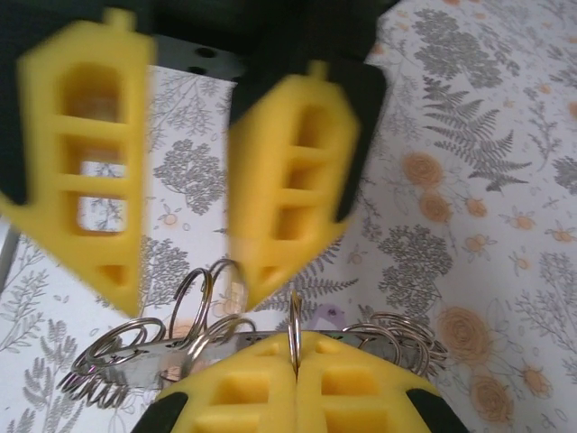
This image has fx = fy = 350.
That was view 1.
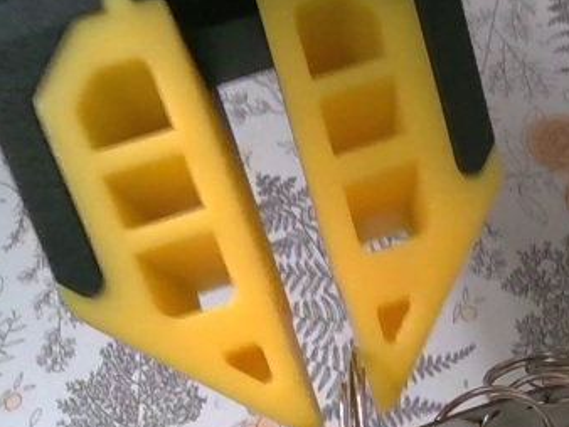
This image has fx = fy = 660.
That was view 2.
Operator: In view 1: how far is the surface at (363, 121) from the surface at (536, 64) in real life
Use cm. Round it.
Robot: 49
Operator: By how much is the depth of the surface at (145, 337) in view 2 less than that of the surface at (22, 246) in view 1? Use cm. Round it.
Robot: 15
